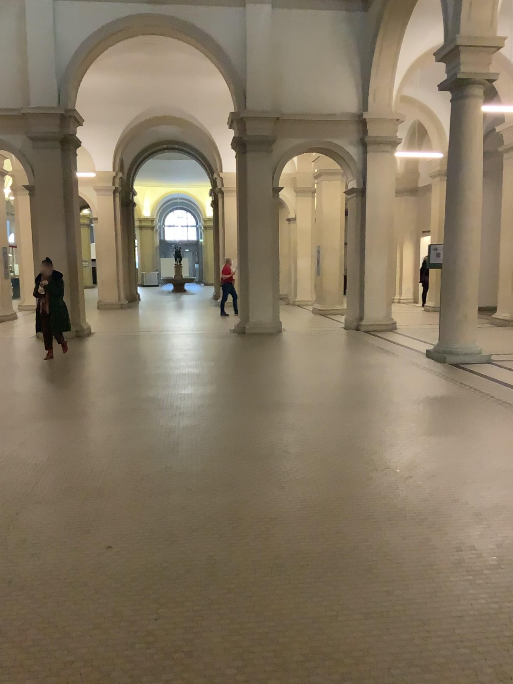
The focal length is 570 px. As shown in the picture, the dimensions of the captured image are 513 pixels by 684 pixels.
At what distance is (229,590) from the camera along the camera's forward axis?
8.86 ft

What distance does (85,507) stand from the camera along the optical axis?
361 cm

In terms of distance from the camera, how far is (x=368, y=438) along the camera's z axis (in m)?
4.90

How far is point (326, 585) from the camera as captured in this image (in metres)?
2.74

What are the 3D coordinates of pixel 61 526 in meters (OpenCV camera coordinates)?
(-1.15, 1.14, 3.36)

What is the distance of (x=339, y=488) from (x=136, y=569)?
1553 mm

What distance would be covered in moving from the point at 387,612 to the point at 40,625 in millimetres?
1526

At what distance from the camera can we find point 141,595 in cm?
266

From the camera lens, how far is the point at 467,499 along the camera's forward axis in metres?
3.70

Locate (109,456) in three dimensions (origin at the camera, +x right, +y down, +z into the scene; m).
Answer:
(-1.16, 0.97, 4.51)

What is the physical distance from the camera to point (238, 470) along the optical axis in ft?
13.9

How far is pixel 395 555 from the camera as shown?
3.01 metres

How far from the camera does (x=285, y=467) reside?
4.29m

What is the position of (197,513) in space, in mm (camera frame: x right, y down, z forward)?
(-358, 1108, 3523)

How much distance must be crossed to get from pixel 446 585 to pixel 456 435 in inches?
93.0

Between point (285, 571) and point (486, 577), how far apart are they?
0.99 m
